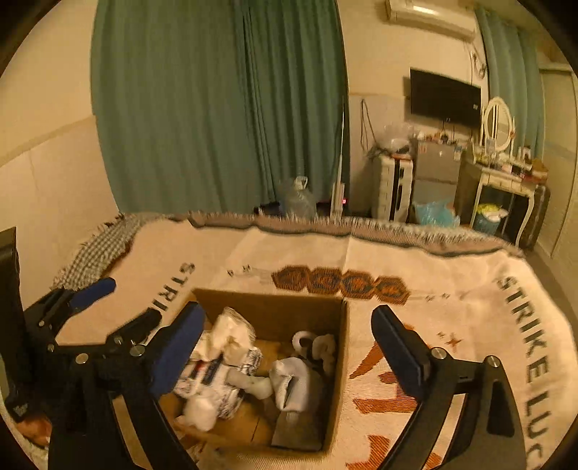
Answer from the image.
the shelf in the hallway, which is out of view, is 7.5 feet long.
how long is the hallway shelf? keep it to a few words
7.5 feet long
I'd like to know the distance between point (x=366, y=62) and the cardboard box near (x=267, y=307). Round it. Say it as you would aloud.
Two hundred ten centimetres.
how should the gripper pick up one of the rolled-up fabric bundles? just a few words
pinch it gently around the middle
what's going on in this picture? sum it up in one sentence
two black robot grippers with blue tips are on either side of an open box of rolled-up fabric items on a bed, with green curtains, a tv and a dressing table behind.
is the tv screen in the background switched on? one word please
no
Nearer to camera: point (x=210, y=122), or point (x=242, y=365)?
Point (x=242, y=365).
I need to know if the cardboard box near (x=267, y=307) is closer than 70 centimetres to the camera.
Yes.
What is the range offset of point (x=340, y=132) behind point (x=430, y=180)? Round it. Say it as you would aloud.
Forty-two centimetres.
